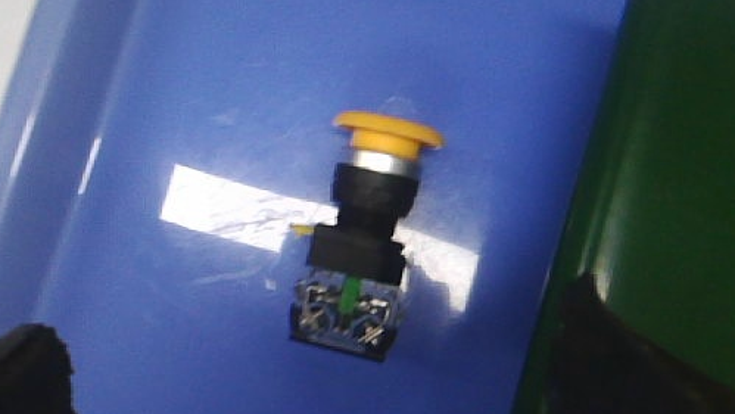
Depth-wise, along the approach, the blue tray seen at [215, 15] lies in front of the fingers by 18.3 centimeters.
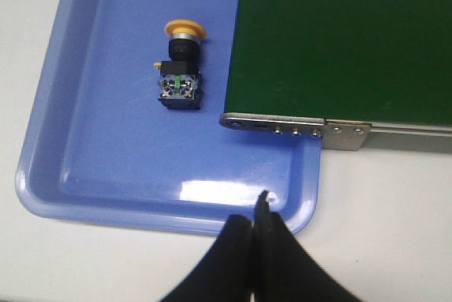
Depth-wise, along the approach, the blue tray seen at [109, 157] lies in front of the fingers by 24.2 centimeters.
